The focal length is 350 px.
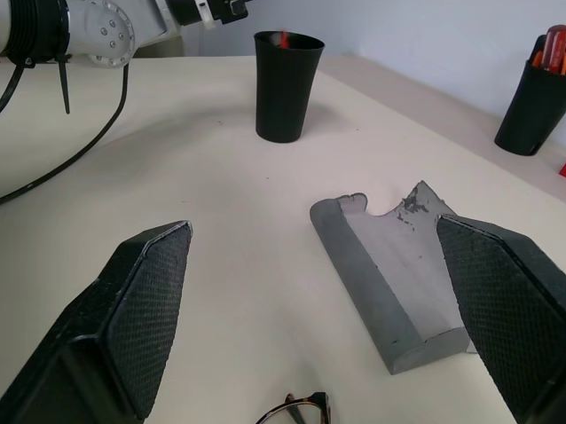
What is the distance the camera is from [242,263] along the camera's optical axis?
0.886 ft

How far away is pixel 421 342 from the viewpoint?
0.201 m

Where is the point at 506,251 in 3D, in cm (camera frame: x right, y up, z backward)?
(4.6, -0.8, -7.2)

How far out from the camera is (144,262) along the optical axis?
0.232 feet

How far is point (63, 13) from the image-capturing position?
0.852 feet

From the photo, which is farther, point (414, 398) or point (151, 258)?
point (414, 398)

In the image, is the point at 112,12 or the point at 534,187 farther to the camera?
the point at 534,187

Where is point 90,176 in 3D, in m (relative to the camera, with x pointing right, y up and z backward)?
(-0.185, 0.034, -0.333)

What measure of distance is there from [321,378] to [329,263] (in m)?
0.097

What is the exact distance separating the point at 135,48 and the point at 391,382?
34.1 cm

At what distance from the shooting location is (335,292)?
260 mm

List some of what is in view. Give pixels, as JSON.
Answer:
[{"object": "grey case", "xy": [389, 279]}]

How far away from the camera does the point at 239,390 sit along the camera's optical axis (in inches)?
7.65

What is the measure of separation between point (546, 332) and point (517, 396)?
1.6 centimetres

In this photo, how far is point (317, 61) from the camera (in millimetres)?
391

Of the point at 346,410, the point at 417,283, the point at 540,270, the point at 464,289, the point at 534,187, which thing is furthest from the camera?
the point at 534,187

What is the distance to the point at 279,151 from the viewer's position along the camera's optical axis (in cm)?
41.9

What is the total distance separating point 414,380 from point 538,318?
17.4 cm
